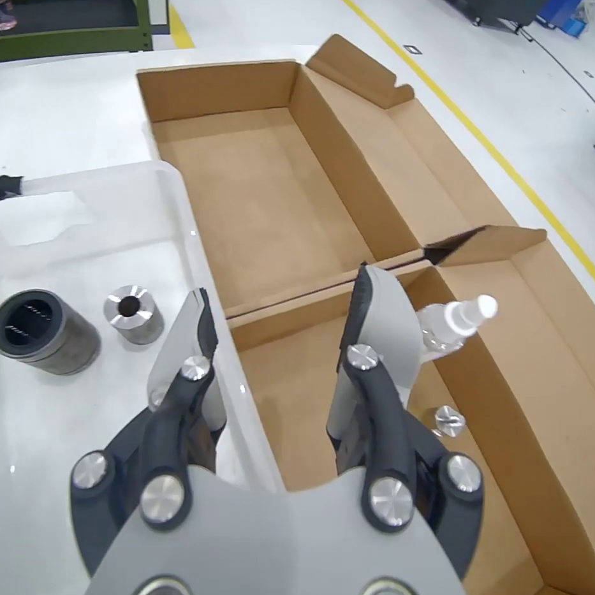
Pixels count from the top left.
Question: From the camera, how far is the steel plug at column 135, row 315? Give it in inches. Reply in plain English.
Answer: In camera coordinates, the steel plug at column 135, row 315 has a depth of 9.8in.

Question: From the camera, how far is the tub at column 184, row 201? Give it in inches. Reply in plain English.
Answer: In camera coordinates, the tub at column 184, row 201 has a depth of 9.7in.

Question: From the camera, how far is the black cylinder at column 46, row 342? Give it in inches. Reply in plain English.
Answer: In camera coordinates, the black cylinder at column 46, row 342 has a depth of 8.2in.

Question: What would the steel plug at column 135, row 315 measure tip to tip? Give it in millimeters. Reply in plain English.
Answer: The span of the steel plug at column 135, row 315 along its longest direction is 56mm.

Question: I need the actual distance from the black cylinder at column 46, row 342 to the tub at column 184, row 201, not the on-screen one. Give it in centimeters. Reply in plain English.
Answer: Straight-line distance, the black cylinder at column 46, row 342 to the tub at column 184, row 201: 14.2cm.

